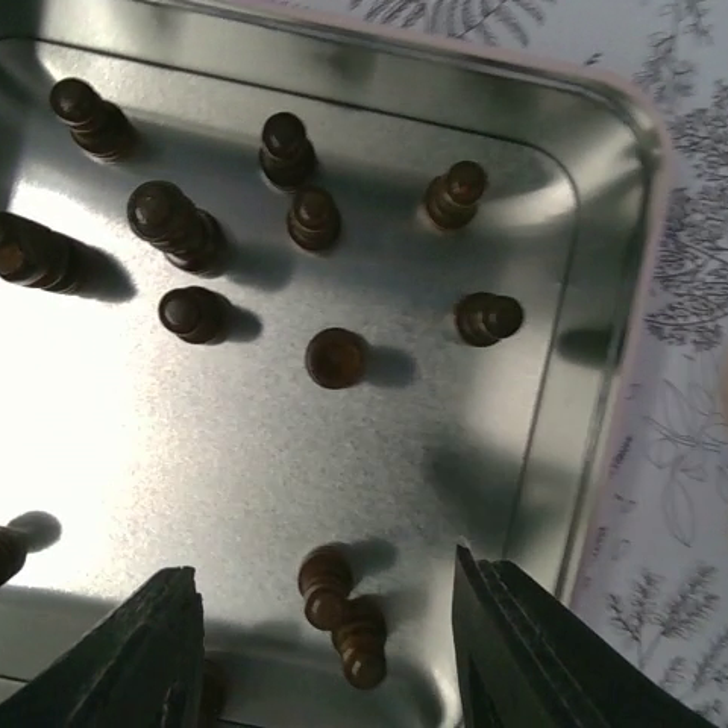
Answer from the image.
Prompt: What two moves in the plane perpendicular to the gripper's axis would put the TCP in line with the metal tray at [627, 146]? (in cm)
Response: The gripper should go 6.3 centimeters right and 5.4 centimeters up.

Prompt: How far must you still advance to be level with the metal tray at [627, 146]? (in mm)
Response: 84 millimeters along the approach axis.

